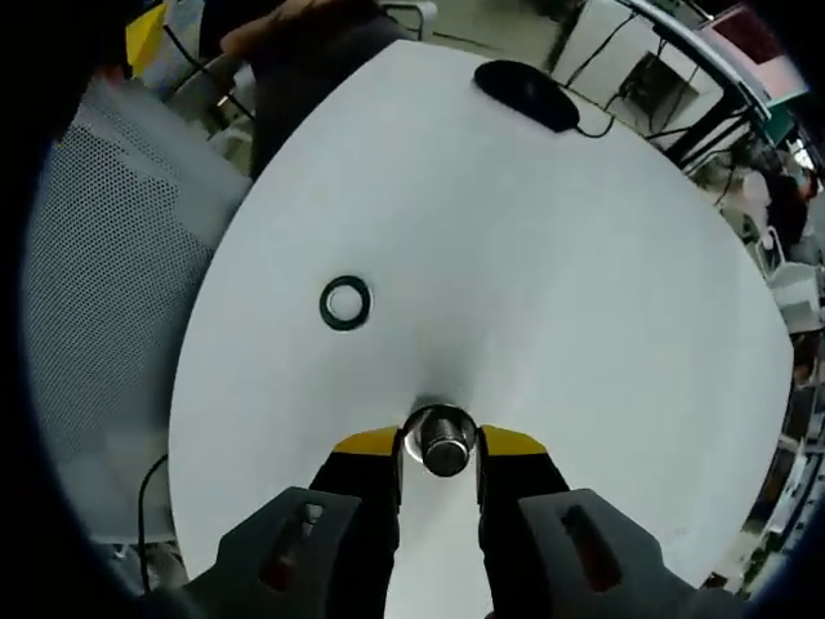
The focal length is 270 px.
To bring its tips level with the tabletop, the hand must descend 3.7 cm.
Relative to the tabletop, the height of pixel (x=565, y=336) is 0.0 cm.
